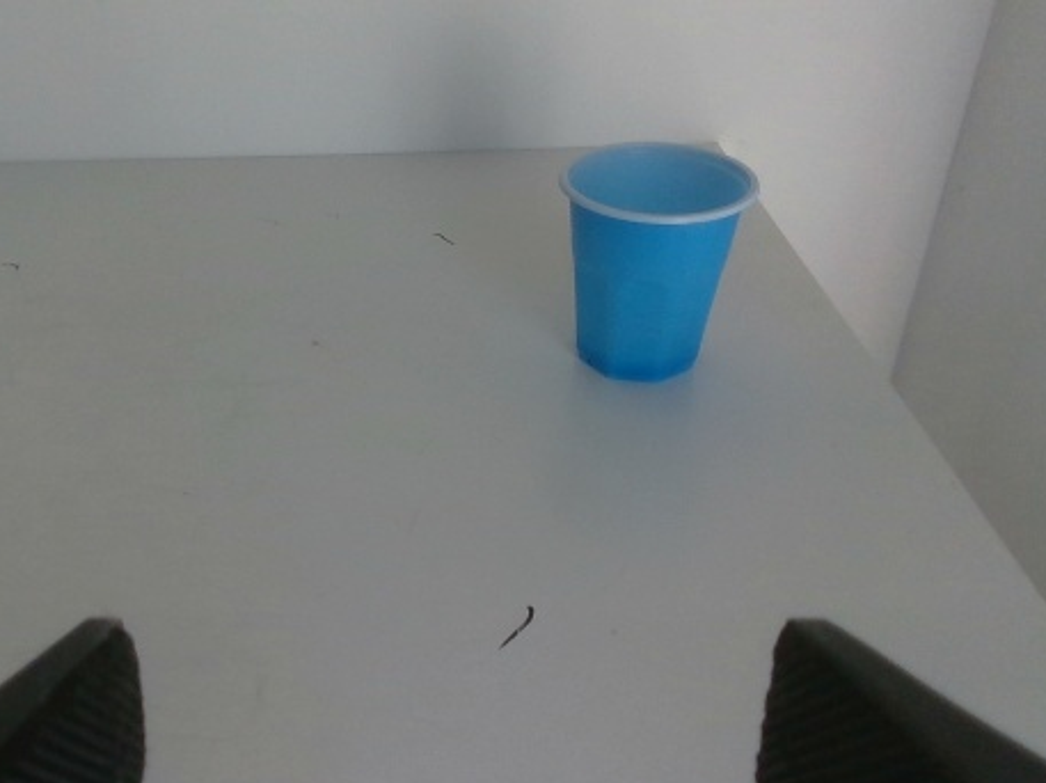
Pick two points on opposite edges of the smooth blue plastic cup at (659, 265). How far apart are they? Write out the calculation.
Physical span ≈ 9.6 cm
Opposite edges: (659, 143), (659, 381)
Span in the image = 381 - 143 = 238 px
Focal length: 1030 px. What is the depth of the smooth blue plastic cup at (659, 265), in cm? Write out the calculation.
Depth = focal length × physical span / span in the image = 1030 × 9.6 / 238 = 41.5 cm
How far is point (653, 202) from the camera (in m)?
0.424
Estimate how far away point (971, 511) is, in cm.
35.2
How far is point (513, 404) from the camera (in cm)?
41.5
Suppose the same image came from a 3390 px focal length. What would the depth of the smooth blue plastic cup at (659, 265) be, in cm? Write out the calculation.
Depth = focal length × physical span / span in the image = 3390 × 9.6 / 238 = 136.7 cm
